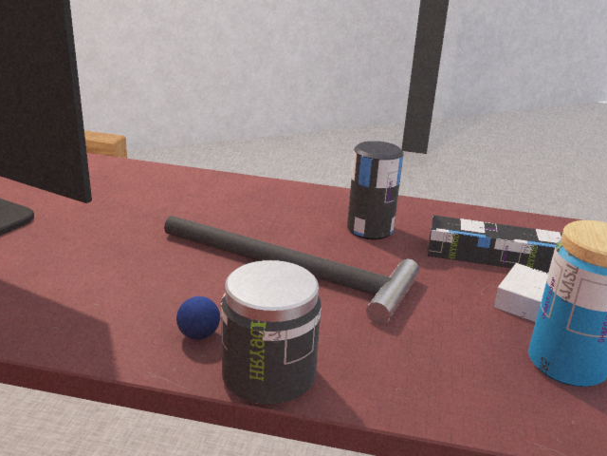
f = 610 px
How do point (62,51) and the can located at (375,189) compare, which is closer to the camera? point (62,51)
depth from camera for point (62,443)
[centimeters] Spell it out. one hundred forty centimetres
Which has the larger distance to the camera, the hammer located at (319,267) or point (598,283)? the hammer located at (319,267)
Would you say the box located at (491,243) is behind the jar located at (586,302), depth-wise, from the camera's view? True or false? true
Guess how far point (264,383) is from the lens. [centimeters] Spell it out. fifty-two centimetres
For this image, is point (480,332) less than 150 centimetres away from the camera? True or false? true
